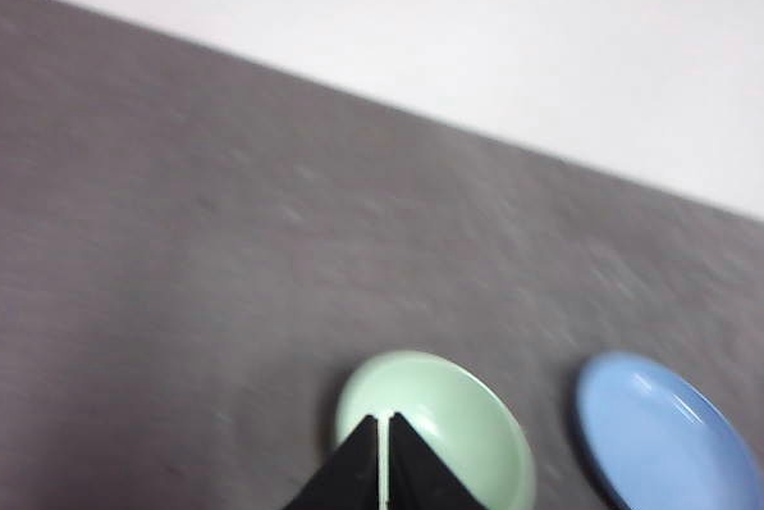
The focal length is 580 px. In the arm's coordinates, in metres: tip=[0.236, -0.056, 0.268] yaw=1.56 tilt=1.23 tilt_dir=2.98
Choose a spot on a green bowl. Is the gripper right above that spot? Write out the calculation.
Green bowl: at (458, 432)
Going straight down, the gripper lands: below the image
Gap right in the image ≈ 0.147 m
Gap up in the image ≈ 0.177 m
Image right, in the arm's axes = (cos(yaw), sin(yaw)) = (cos(1.56), sin(1.56)) = (0.011, 1.000)
Image up, in the arm's axes = (-sin(yaw), cos(yaw)) = (-1.000, 0.011)
Move = gap right × image right + gap up × image up = 0.147 × (0.011, 1.000) + 0.177 × (-1.000, 0.011) = (-0.175, 0.149) m
New position = tip + move = (0.236, -0.056) + (-0.175, 0.149) = (0.061, 0.093) m
Distance to move = √((-0.175)² + 0.149²) = 0.230 m
Lined up (within 0.02 m)? 0.230 ≥ 0.02, so no
